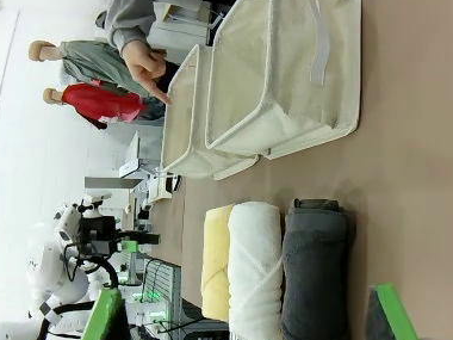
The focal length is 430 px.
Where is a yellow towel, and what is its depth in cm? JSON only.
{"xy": [215, 295], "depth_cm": 80.4}
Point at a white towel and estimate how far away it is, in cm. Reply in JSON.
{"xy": [255, 263], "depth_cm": 64.1}
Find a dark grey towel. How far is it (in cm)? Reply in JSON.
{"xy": [318, 229], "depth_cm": 48.5}
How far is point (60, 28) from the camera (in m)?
5.44
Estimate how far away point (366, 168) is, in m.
0.51
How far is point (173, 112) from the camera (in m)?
1.03
